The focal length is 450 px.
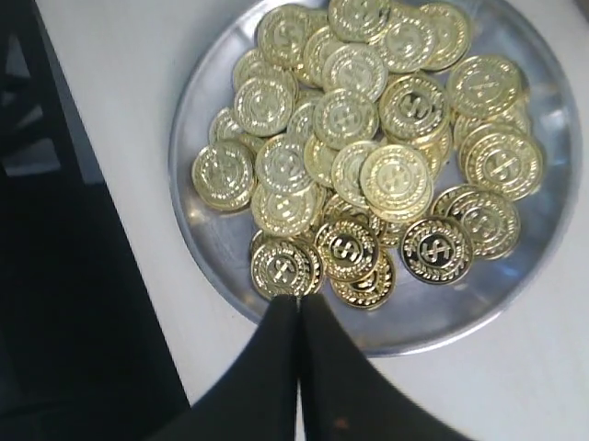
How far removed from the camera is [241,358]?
0.09m

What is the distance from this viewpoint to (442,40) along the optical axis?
0.763ft

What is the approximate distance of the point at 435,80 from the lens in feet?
0.76

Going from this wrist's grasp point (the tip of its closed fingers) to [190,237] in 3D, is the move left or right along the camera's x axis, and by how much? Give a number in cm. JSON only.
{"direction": "left", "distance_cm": 5.5}

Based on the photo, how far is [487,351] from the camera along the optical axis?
219 millimetres

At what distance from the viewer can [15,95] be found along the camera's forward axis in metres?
0.29

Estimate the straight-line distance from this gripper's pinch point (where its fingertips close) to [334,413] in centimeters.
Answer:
5.4

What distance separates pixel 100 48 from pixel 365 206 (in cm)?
18.9

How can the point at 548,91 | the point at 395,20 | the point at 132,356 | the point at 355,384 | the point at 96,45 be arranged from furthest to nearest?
the point at 96,45
the point at 132,356
the point at 395,20
the point at 548,91
the point at 355,384

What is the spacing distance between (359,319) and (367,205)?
58 millimetres

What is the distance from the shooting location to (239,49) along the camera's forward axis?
254 mm

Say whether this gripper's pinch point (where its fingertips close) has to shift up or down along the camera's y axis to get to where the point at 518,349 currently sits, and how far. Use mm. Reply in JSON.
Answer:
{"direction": "down", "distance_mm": 36}

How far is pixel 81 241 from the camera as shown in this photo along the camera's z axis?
0.27 metres

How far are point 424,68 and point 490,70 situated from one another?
0.103 feet

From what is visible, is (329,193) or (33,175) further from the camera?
(33,175)

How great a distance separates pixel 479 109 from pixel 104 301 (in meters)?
0.23

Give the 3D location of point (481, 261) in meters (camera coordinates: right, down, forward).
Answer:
(0.090, 0.028, 0.218)

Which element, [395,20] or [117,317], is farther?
[117,317]

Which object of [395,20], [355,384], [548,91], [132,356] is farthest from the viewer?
[132,356]

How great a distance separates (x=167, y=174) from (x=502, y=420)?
214 mm

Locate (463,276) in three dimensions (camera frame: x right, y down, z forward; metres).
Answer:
(0.081, 0.035, 0.218)

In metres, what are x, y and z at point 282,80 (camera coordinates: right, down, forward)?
(-0.006, -0.067, 0.248)

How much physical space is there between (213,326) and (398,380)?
3.92 inches

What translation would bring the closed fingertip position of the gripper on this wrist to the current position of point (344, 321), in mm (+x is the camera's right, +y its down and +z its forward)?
(25, 26, 111)

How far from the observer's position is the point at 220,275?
0.23 m

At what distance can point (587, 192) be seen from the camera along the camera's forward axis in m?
0.22
